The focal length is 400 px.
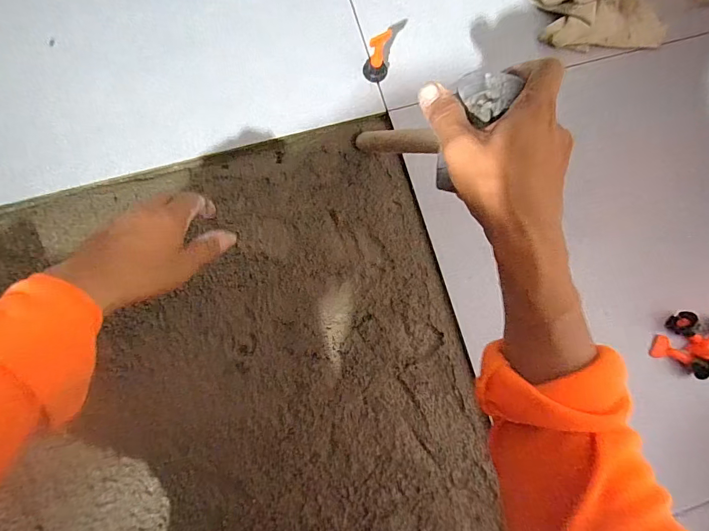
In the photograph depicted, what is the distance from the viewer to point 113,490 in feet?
1.521

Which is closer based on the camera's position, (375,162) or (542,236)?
(542,236)

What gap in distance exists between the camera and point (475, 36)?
22.81 inches

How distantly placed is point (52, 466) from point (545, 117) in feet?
2.023

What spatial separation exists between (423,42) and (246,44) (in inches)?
9.82

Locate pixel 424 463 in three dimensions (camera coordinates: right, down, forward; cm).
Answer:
(8.6, 24.4, 49.0)

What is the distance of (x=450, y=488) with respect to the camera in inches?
19.10

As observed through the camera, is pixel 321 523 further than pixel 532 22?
No

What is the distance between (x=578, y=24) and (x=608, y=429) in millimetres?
563

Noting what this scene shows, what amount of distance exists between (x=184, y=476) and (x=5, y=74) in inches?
22.20

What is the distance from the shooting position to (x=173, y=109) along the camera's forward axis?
20.92 inches

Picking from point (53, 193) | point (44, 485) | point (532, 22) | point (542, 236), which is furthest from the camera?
point (532, 22)

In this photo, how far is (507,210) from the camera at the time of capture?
0.247 meters

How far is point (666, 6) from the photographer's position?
59.5 centimetres

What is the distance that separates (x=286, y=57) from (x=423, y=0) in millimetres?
219

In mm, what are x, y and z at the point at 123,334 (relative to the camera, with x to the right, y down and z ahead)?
(-285, 86, 493)

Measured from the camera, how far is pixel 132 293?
0.316 meters

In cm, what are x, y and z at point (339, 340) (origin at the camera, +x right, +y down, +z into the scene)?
(-1.9, 9.5, 50.7)

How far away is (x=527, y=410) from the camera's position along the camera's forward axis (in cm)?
24.0

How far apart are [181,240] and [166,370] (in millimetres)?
215

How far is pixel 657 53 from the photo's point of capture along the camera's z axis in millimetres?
597

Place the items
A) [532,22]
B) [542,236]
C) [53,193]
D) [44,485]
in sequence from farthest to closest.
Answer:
1. [532,22]
2. [53,193]
3. [44,485]
4. [542,236]

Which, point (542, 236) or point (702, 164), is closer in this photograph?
point (542, 236)
